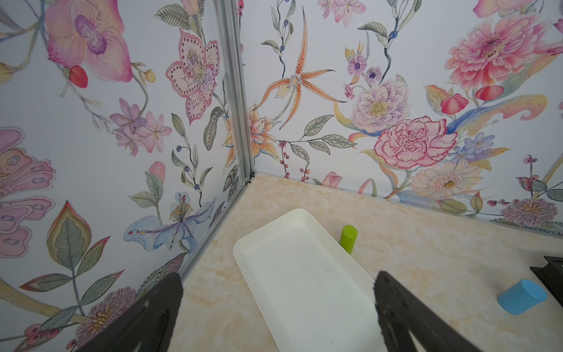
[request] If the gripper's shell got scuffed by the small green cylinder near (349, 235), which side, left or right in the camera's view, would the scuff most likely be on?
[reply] right
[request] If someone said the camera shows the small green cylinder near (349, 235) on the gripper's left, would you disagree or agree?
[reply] disagree
